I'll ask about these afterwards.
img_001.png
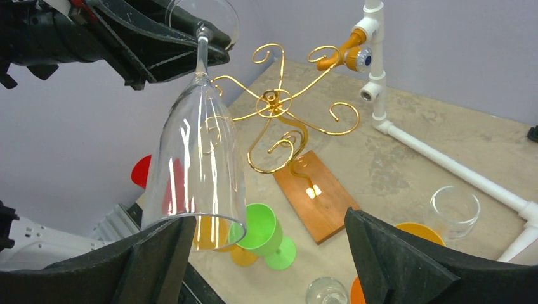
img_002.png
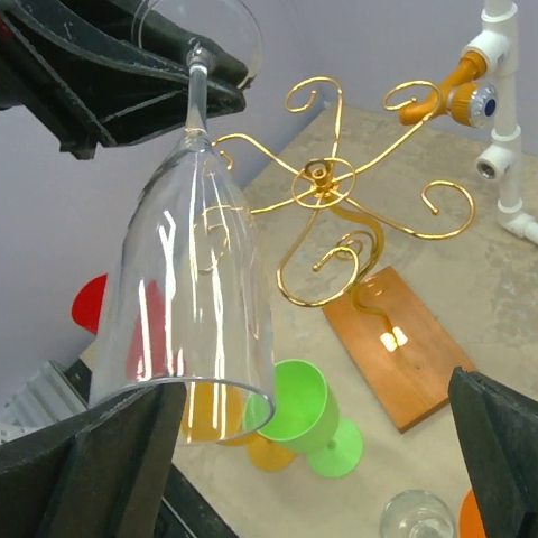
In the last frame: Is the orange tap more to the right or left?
right
